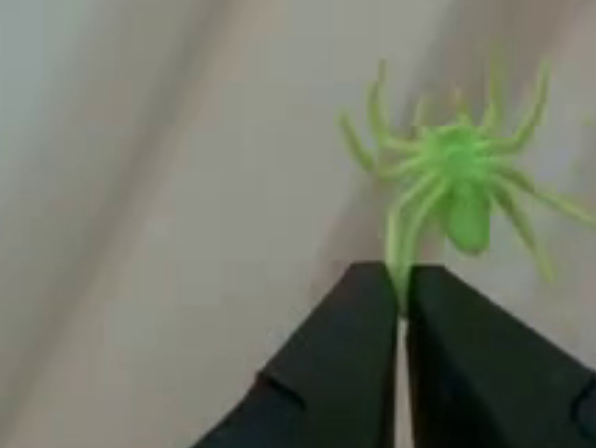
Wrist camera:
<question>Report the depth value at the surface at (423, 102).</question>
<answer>Roughly 8.5 inches</answer>
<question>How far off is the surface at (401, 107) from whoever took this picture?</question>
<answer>Roughly 8.5 inches</answer>
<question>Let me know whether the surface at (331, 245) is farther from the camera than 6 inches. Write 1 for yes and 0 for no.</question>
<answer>1</answer>
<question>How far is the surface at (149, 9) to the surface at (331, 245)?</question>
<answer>Roughly 3.1 inches</answer>
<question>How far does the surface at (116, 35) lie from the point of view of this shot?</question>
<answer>Roughly 9.1 inches</answer>
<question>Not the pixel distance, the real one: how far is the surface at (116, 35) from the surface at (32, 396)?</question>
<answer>Roughly 3.6 inches</answer>
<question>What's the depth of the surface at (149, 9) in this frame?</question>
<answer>Roughly 9.1 inches</answer>
